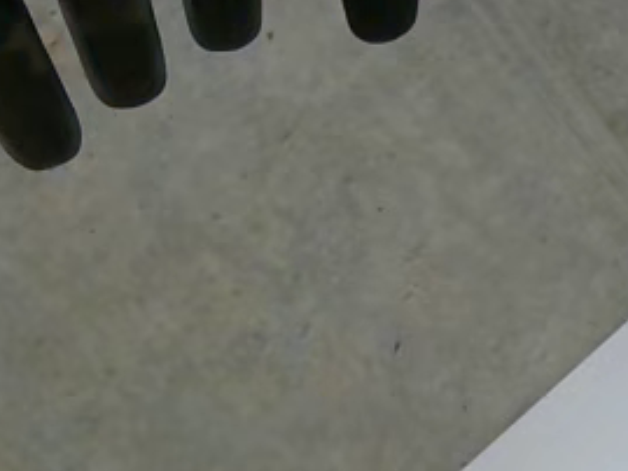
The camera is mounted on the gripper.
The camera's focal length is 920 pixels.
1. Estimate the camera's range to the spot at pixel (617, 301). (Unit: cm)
66.0 cm
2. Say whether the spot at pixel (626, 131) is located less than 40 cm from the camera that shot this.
No
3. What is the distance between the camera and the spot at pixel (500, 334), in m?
0.654 m
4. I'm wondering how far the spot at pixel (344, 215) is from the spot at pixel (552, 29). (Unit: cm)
19.8 cm
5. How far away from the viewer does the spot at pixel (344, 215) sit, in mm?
648 mm
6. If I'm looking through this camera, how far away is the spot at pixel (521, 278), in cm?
65.6 cm
